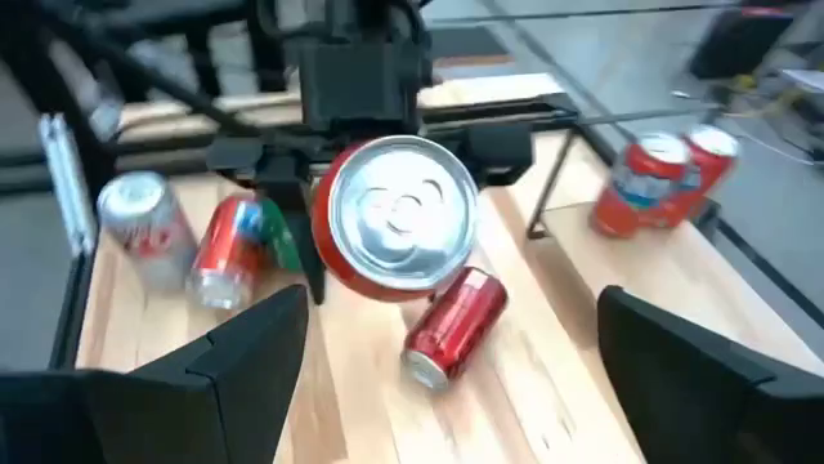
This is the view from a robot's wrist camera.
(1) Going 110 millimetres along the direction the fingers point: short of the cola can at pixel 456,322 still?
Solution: yes
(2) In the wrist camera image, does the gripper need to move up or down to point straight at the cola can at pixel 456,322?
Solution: That's a move down.
